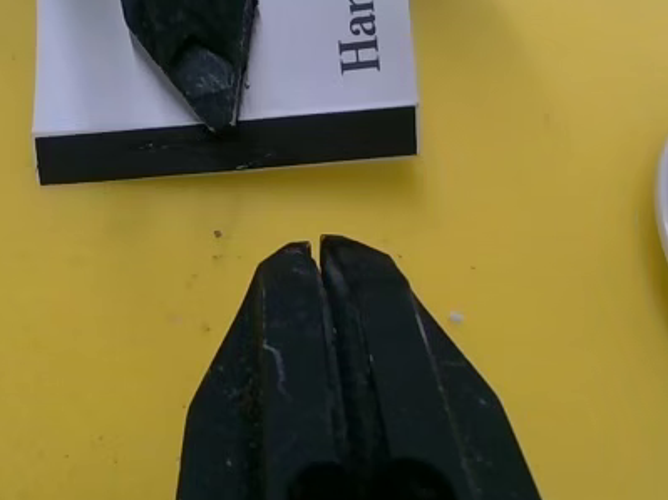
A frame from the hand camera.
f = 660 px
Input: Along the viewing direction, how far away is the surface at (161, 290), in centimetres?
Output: about 12.7 cm
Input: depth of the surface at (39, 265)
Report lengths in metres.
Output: about 0.125 m
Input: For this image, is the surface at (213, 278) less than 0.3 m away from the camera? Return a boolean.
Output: true
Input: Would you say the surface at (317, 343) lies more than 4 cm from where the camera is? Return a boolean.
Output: true
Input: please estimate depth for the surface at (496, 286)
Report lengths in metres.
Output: about 0.140 m
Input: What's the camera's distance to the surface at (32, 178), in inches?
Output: about 5.3 in
